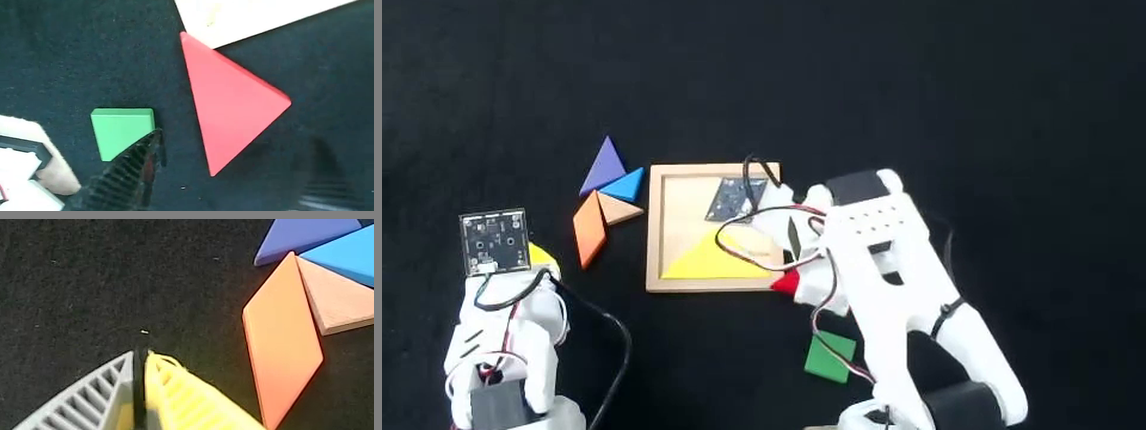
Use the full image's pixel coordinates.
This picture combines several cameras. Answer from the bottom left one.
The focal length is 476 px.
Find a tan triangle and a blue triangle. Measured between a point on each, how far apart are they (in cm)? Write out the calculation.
Tan triangle: at (346, 303), depth ≈ 17.8 cm
Blue triangle: at (357, 252), depth ≈ 18.9 cm
Offset in the image plane ≈ 2.2 cm
Depth offset = 18.9 - 17.8 = 1.1 cm
Distance = √(offset in the image plane² + depth offset²) = √(2.2² + 1.1²) = 2.5 cm
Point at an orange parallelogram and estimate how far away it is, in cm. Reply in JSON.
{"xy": [284, 340], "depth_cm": 17.2}
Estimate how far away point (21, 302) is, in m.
0.200
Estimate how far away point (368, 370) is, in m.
0.173
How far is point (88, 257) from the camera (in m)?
0.208
